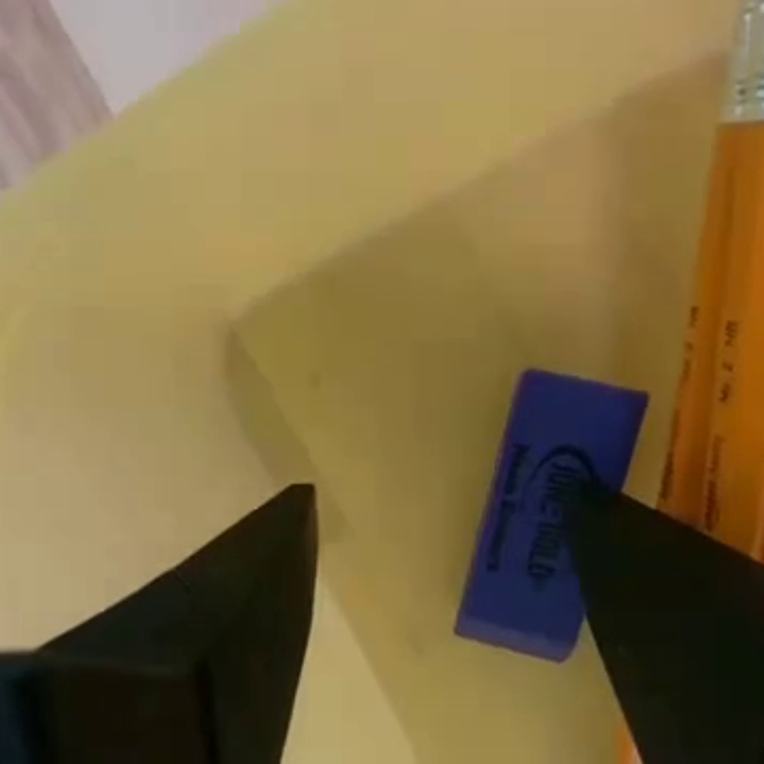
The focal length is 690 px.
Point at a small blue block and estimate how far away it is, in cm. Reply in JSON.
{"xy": [550, 512], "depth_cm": 10.2}
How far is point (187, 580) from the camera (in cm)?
6.8
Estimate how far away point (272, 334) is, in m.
0.114
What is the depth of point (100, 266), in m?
0.117
